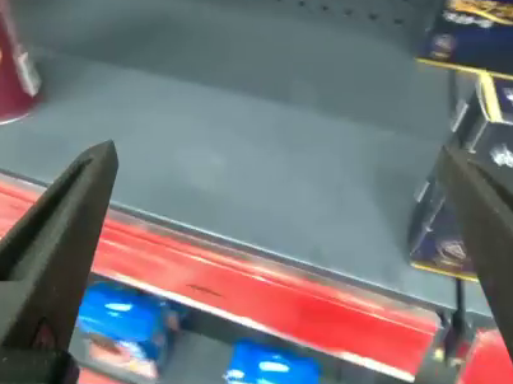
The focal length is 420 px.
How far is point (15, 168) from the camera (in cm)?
27.3
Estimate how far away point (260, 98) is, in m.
0.335
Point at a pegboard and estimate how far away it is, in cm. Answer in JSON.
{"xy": [367, 1], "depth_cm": 42.3}
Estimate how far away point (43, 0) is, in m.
0.437
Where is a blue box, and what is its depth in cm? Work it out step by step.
Position in the image: (265, 368)
Edge pixels: (231, 363), (318, 371)
Apparent size = sqrt((318 - 231)^2 + (371 - 363)^2) = 87 px
Real size: about 9.5 cm
Depth = focal length * real size / apparent size = 420 * 9.5 / 87 = 45.9 cm
